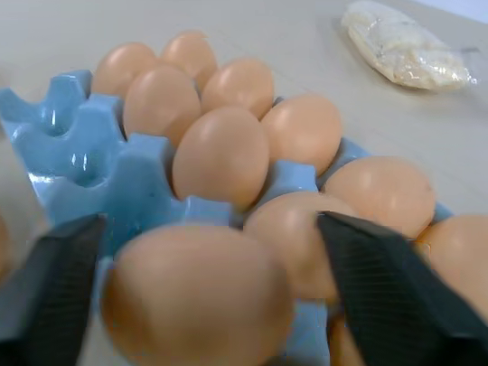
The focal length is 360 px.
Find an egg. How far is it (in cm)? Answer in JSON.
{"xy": [198, 309], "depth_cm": 7.7}
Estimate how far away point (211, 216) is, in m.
0.135
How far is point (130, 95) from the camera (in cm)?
18.5
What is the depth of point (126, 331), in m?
0.081
